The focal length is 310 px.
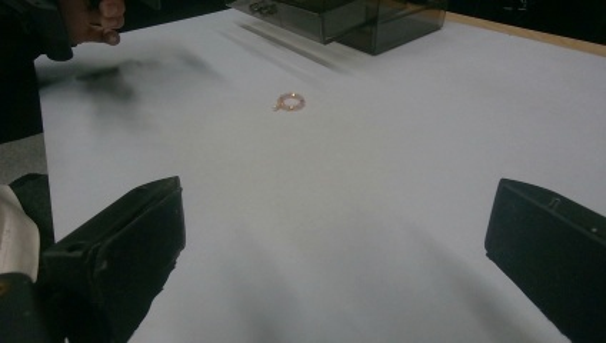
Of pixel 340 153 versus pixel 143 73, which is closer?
pixel 340 153

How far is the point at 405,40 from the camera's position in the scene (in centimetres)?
37.3

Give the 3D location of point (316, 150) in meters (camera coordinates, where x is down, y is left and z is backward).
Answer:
(-0.015, -0.011, -0.237)

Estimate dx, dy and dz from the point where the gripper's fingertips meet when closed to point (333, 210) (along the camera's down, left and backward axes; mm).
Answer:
(18, -10, -79)

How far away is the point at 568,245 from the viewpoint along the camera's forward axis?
63 millimetres

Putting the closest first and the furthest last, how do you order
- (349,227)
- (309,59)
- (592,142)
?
1. (349,227)
2. (592,142)
3. (309,59)

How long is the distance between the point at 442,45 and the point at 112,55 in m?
0.440

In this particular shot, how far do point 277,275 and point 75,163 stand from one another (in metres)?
0.202

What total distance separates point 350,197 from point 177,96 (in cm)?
22.2

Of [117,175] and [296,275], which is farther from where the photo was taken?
[117,175]

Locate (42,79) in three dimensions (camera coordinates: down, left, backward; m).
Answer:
(-0.117, 0.332, -0.394)

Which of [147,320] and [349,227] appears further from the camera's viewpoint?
[349,227]

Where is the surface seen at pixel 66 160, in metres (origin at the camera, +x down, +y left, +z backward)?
(-0.009, 0.195, -0.255)

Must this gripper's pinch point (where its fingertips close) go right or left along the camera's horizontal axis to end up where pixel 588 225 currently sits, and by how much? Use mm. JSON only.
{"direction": "right", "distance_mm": 49}

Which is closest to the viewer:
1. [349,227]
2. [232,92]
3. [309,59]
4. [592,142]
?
[349,227]

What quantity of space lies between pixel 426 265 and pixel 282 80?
238 mm

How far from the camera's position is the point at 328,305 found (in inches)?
5.85

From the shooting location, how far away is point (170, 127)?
0.277 m

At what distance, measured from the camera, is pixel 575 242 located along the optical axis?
6.2 centimetres

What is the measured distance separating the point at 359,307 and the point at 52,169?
0.847 ft

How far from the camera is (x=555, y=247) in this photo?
6.6 centimetres

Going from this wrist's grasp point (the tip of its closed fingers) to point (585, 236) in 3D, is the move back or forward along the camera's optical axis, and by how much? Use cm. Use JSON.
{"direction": "back", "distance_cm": 5.3}

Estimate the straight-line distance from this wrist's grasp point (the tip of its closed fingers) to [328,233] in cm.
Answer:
7.4

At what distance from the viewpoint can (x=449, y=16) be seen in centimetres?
43.8

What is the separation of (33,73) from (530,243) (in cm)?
53.2

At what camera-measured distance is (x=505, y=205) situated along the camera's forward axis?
0.252 ft

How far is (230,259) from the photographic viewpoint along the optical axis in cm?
17.2
